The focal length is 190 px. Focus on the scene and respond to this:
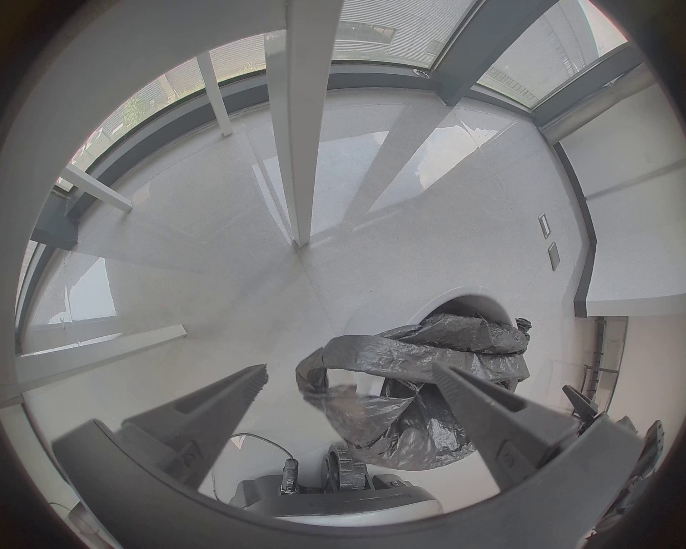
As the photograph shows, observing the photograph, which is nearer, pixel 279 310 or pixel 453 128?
pixel 279 310

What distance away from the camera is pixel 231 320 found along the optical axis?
34.4cm

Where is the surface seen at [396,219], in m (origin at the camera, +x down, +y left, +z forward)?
(-0.136, -0.131, 0.437)

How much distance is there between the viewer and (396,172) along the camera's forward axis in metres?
0.456

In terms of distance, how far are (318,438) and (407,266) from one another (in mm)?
470

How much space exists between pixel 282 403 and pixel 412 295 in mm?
389

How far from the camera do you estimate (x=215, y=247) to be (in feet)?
1.148

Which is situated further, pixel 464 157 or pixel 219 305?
pixel 464 157

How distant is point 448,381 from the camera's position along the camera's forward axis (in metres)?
0.078

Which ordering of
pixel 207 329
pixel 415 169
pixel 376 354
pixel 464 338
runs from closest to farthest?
pixel 376 354 → pixel 464 338 → pixel 207 329 → pixel 415 169

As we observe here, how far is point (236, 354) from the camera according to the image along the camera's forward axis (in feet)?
1.111

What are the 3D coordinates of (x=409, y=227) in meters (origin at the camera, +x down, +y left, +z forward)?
(-0.121, -0.169, 0.443)

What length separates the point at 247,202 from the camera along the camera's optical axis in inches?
14.61

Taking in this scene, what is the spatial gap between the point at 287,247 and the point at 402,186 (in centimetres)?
33.8

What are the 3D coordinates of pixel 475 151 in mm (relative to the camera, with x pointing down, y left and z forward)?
(-501, -535, 559)

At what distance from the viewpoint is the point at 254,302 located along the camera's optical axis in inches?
14.05

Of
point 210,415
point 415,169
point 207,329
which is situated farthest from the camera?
point 415,169

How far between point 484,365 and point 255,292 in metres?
0.395

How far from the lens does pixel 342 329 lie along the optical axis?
383mm

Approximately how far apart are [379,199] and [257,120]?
0.414m

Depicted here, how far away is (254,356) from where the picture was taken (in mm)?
346

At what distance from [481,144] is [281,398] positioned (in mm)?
1146

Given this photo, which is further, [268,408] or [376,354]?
[268,408]
